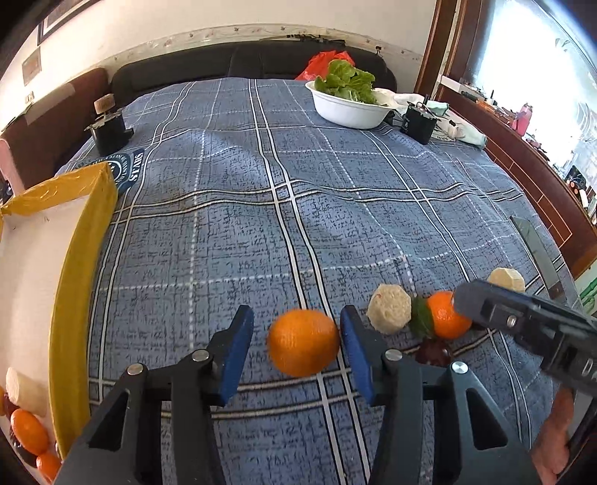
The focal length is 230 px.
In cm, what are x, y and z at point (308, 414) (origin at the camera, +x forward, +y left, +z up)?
(10.3, -0.6, -9.0)

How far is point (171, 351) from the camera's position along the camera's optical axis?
0.114m

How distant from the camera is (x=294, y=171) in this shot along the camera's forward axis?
22.3cm

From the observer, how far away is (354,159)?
254mm

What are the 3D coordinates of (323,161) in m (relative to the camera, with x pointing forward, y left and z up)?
(0.241, -0.029, 0.099)

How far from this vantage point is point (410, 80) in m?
1.233

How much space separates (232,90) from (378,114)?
32.2cm

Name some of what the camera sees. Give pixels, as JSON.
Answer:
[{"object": "yellow tray", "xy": [80, 269]}]

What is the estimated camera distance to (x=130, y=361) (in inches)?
4.08

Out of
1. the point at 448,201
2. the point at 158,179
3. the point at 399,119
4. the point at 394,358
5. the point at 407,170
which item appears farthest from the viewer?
the point at 399,119

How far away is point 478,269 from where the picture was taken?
0.177 metres

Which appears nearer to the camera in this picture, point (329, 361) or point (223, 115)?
point (329, 361)

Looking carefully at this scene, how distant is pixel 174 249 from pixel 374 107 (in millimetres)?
306

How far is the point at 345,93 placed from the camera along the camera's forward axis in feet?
0.924

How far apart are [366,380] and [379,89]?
0.587 m

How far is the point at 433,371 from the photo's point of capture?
2.60 inches

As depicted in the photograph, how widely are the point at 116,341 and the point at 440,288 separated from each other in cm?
24.4

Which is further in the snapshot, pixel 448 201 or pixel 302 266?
pixel 448 201
